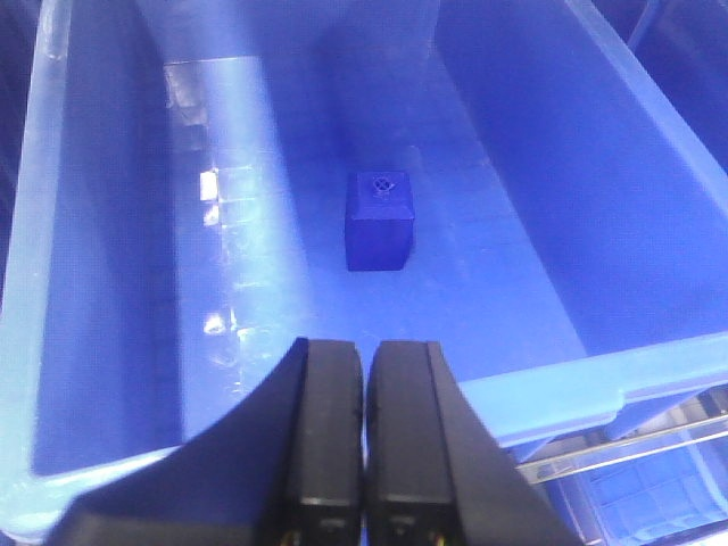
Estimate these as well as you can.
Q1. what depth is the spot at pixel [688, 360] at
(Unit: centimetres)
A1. 23.5 cm

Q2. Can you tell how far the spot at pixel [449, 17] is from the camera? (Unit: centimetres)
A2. 56.3 cm

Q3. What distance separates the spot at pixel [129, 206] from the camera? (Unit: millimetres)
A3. 392 mm

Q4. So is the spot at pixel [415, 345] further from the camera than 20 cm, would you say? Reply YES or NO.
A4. NO

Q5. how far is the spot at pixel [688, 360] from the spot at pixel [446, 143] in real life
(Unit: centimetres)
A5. 33.2 cm

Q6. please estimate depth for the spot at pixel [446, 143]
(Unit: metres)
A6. 0.530 m

